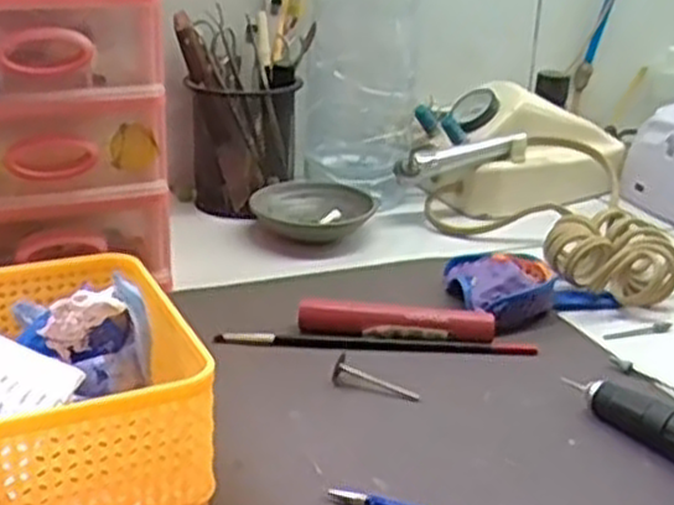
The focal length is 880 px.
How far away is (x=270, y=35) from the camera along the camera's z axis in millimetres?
645

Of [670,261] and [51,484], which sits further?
[670,261]

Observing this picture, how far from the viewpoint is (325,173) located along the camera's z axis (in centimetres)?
68.0

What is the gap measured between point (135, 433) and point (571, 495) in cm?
18.0

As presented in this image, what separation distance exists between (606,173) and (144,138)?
1.133ft

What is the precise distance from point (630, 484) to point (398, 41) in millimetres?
376

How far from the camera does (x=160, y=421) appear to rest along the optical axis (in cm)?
31.7

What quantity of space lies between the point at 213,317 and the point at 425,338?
0.122m

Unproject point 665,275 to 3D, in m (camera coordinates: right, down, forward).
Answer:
(0.199, 0.014, 0.535)

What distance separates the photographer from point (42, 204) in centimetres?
49.2

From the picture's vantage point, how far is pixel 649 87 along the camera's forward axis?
0.860 metres

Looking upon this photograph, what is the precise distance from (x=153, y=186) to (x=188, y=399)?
21.8 cm

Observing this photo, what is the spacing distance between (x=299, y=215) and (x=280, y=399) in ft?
0.815

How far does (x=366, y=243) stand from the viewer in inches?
24.39

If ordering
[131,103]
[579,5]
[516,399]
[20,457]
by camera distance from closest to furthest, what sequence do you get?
1. [20,457]
2. [516,399]
3. [131,103]
4. [579,5]

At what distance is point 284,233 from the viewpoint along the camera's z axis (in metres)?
0.612

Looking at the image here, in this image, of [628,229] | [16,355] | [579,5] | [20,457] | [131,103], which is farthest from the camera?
[579,5]

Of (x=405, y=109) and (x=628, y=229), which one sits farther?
(x=405, y=109)

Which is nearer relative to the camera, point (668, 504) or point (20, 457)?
point (20, 457)

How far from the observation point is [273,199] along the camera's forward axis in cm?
63.5

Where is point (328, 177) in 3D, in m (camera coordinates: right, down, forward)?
(-0.006, -0.058, 0.683)

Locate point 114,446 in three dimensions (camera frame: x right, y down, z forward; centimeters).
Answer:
(-7.9, 6.9, 31.2)

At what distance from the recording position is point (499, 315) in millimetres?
494
